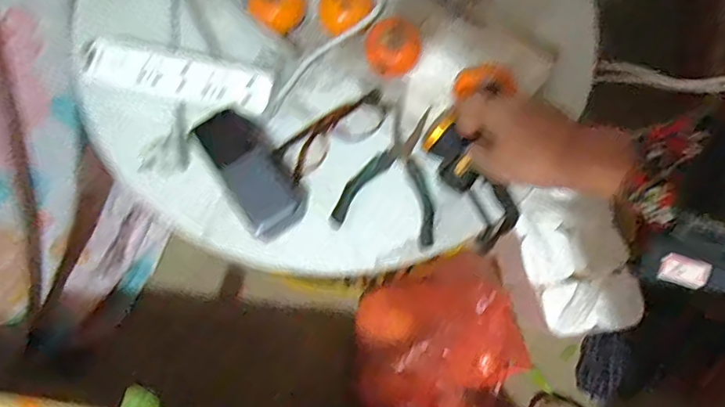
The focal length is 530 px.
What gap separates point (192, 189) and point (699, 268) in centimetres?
43.2

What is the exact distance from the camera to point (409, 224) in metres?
0.550

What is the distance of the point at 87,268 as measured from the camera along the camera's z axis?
2.990 ft

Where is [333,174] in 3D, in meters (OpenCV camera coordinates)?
(-0.031, -0.030, 0.562)

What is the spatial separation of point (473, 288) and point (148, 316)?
0.592 m

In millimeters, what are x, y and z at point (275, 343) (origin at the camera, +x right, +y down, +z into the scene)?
(-167, 268, 1023)

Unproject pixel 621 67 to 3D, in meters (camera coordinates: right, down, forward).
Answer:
(0.294, -0.154, 0.607)

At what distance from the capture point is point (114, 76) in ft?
1.803

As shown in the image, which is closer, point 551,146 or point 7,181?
point 551,146

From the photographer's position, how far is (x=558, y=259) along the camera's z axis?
83.9 cm

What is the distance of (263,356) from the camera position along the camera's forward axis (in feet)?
3.318

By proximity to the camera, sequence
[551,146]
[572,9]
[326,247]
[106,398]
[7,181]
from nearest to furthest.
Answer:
[551,146], [326,247], [572,9], [7,181], [106,398]

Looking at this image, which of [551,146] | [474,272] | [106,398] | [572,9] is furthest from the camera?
[474,272]

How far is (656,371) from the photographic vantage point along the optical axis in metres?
0.895

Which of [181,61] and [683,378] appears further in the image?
[683,378]

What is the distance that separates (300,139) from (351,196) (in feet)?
0.266

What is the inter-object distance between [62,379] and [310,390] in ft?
1.377

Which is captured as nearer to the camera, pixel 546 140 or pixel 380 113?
pixel 546 140

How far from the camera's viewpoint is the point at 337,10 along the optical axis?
578mm

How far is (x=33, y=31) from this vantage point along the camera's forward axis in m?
0.667

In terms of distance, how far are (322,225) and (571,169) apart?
0.830ft

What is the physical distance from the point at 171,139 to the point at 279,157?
0.111m

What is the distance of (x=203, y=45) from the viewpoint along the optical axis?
0.600 m
